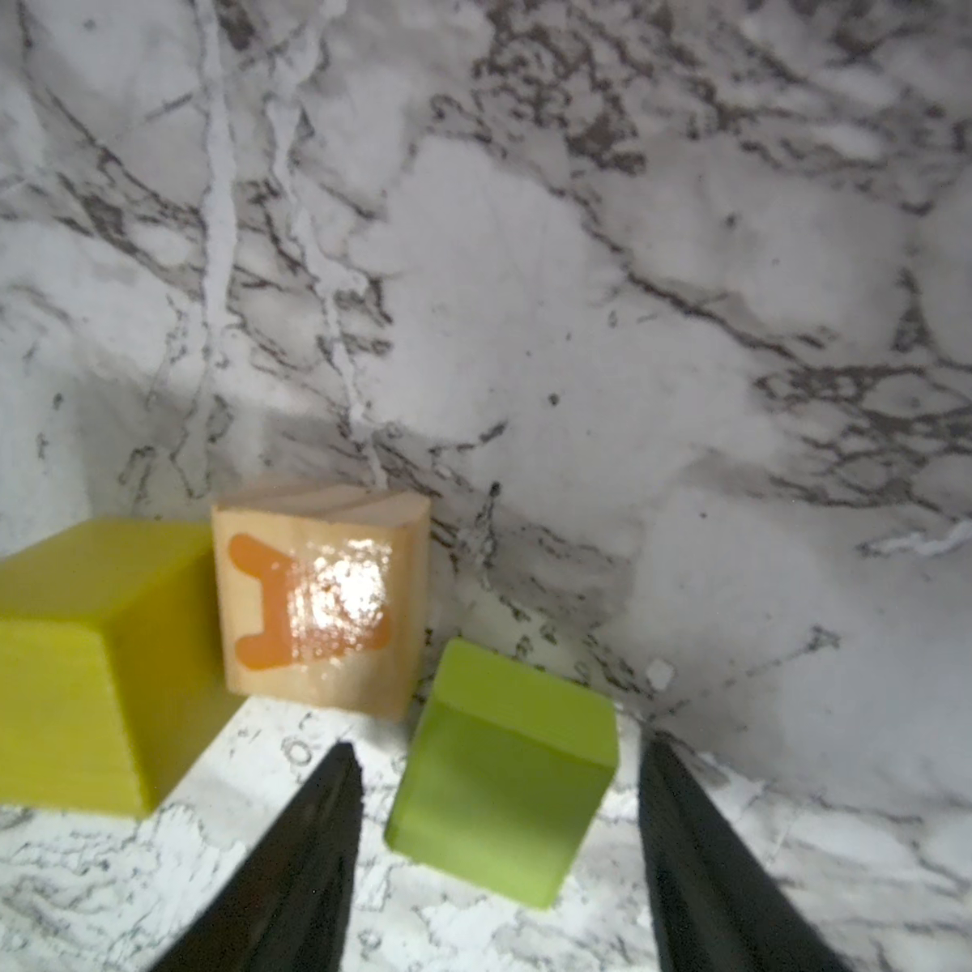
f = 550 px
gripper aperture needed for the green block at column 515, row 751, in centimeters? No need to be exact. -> around 3 cm
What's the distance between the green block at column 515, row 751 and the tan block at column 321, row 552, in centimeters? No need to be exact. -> around 4 cm
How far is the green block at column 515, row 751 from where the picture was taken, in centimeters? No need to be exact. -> around 8 cm
